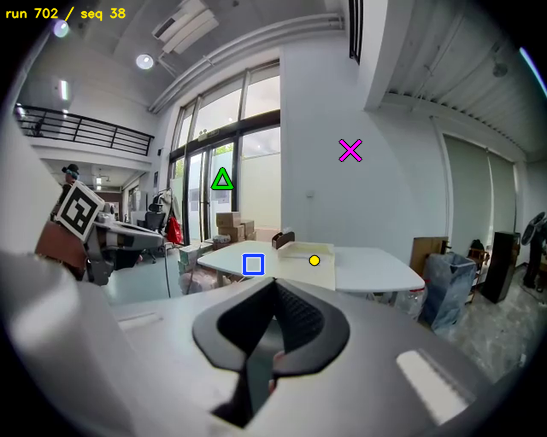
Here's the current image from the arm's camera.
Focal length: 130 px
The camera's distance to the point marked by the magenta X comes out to 1.32 meters.
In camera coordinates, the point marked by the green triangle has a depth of 2.37 meters.
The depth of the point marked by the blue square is 0.66 meters.
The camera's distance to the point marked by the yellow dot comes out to 0.67 meters.
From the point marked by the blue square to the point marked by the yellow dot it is 0.34 meters.
